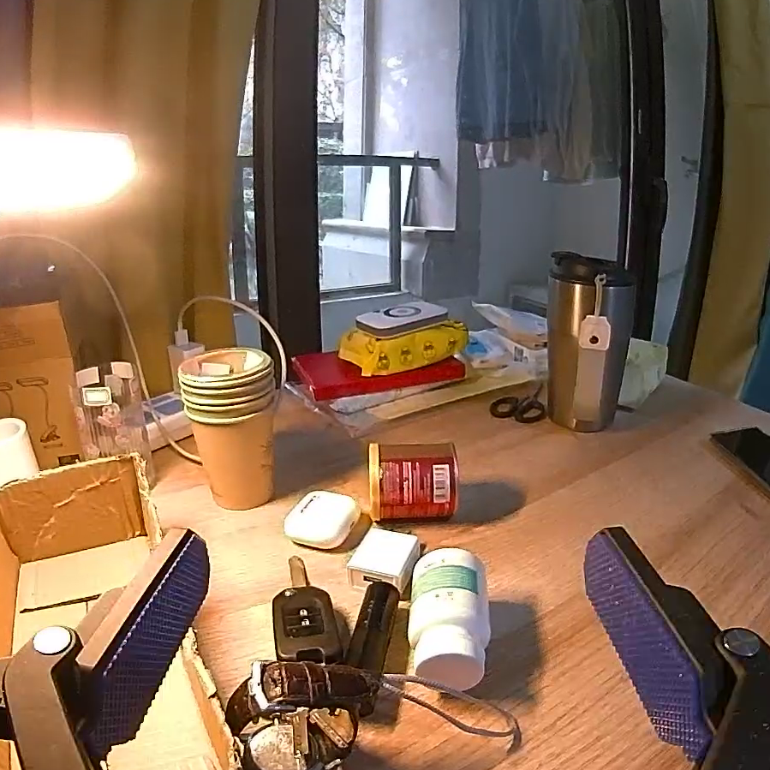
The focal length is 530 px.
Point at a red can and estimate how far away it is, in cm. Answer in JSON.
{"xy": [414, 480], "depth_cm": 35.3}
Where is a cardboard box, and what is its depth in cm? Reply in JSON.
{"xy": [49, 541], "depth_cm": 30.1}
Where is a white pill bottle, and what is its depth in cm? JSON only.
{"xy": [448, 615], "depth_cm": 23.9}
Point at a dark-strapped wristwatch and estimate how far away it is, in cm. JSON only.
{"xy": [310, 700], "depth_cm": 16.8}
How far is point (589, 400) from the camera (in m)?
0.48
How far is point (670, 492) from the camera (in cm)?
38.9
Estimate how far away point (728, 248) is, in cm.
96.4
